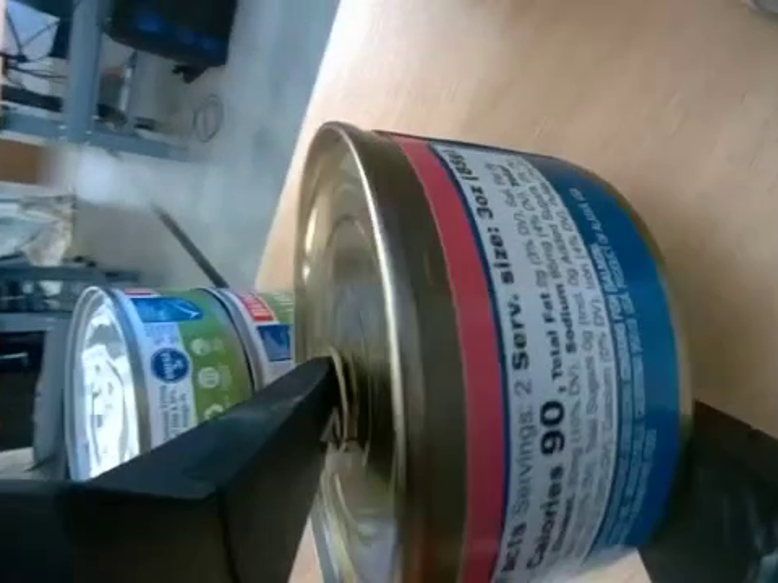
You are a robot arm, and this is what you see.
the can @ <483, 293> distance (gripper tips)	1.8 in
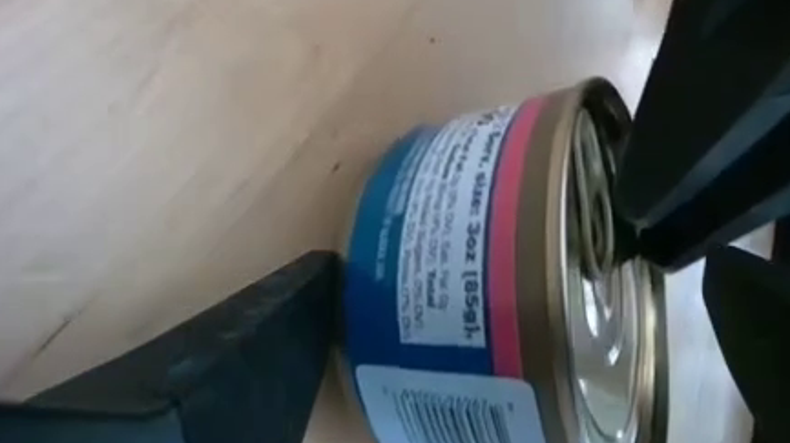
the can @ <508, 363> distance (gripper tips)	1.0 in
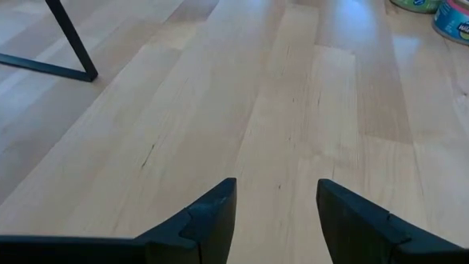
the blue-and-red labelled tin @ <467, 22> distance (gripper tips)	13.7 in
